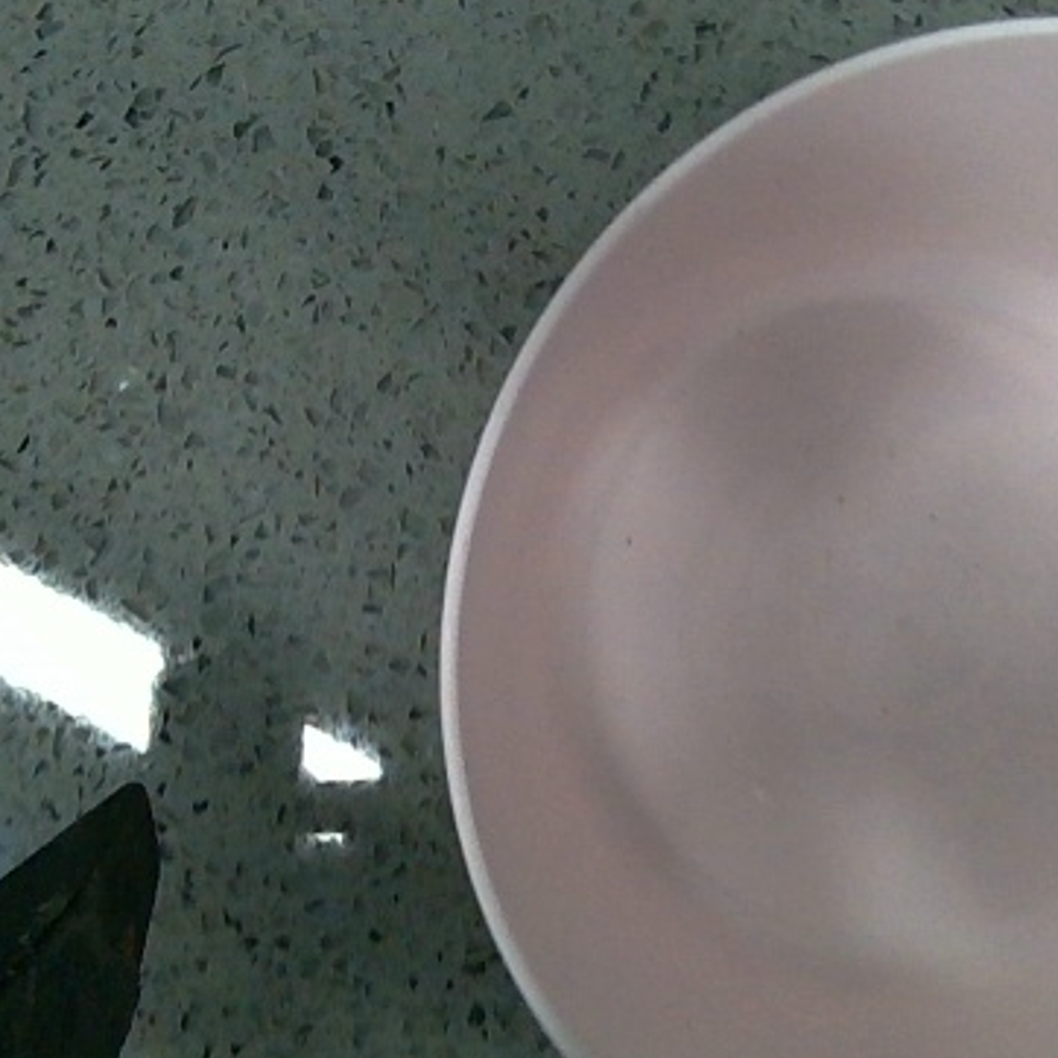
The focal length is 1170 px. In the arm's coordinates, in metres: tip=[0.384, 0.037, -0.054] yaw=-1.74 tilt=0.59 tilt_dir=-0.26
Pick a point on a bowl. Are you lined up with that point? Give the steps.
Bowl: pixel (963, 469)
Going straight down, the gripper lands at: (560, 760)
Offset right in the image ~ 0.052 m
Offset up in the image ~ 0.038 m
Image right, in the arm's axes = (cos(yaw), sin(yaw)) = (cos(-1.74), sin(-1.74)) = (-0.168, -0.986)
Image up, in the arm's axes = (-sin(yaw), cos(yaw)) = (0.986, -0.168)
Move = offset right * image right + offset up * image up = 0.052 * (-0.168, -0.986) + 0.038 * (0.986, -0.168) = (0.029, -0.058) m
New position = tip + move = (0.384, 0.037) + (0.029, -0.058) = (0.413, -0.021) m
Distance to move = sqrt(0.029**2 + (-0.058)**2) = 0.065 m
Lined up (within 0.02 m)? 0.065 >= 0.02, so no
